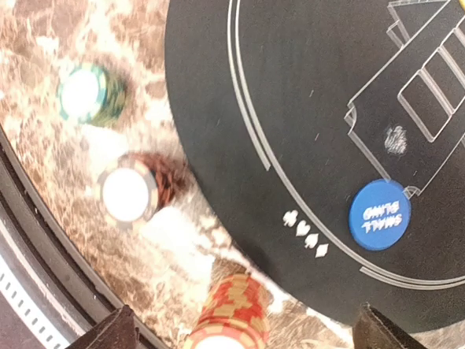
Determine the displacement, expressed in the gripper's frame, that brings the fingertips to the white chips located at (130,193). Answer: Left 0.063 m, up 0.026 m, forward 0.061 m.
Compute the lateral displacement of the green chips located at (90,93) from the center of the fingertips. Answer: Left 0.094 m.
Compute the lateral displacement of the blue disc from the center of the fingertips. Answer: Right 0.092 m.
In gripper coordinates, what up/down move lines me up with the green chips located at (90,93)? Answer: Up 0.080 m.
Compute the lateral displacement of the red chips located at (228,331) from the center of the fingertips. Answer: Left 0.008 m.
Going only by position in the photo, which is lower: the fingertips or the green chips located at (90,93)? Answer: The fingertips.
